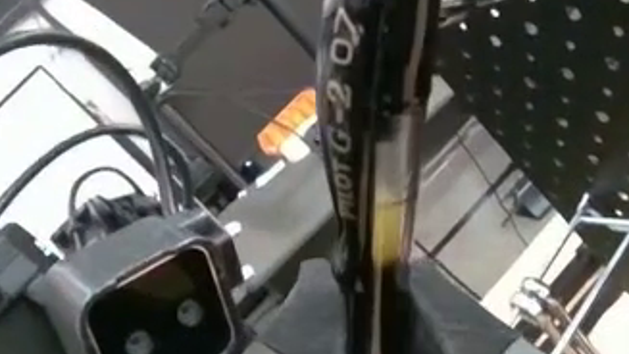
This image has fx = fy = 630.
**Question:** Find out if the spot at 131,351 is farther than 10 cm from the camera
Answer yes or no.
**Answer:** yes

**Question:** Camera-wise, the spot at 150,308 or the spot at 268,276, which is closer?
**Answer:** The spot at 150,308.

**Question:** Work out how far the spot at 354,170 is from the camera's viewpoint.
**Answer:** The depth is 8.4 cm.

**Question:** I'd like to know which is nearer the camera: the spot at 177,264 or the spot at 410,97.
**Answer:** The spot at 410,97 is the nearer one.

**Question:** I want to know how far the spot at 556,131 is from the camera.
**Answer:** Close to 30.0 cm.

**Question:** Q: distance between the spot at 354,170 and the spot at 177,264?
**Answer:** 12.2 cm

